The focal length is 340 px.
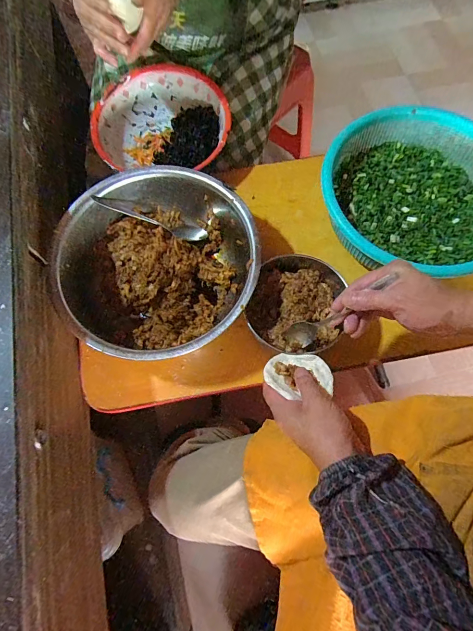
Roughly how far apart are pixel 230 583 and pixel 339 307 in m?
0.847

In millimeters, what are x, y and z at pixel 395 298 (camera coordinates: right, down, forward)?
(160, -17, 342)

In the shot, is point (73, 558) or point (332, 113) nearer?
point (73, 558)

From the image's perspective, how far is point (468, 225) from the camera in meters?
0.536

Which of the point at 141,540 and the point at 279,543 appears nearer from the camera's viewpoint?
the point at 279,543

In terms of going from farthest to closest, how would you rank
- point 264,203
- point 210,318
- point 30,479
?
point 264,203, point 210,318, point 30,479

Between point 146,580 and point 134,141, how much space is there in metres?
0.935

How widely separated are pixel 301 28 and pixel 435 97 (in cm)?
67.6

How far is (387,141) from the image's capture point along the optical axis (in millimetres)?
573

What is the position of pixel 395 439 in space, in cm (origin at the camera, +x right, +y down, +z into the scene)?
(17.1, 13.3, 36.5)

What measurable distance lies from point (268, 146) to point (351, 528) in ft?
4.550

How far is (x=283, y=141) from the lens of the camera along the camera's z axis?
112.7cm

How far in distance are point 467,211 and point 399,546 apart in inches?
20.12

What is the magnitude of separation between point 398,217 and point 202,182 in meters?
0.308

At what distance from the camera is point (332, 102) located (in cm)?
139.2

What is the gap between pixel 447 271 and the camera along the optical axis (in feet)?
1.464

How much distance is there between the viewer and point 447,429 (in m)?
0.339

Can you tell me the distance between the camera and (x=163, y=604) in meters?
0.752

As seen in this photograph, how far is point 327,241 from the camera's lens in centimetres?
58.2

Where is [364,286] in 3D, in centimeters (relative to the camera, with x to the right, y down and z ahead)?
(13.9, -3.2, 37.0)

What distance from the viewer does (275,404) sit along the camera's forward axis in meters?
0.392

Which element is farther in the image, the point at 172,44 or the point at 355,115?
the point at 355,115

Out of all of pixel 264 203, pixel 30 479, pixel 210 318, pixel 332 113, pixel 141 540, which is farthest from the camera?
pixel 332 113
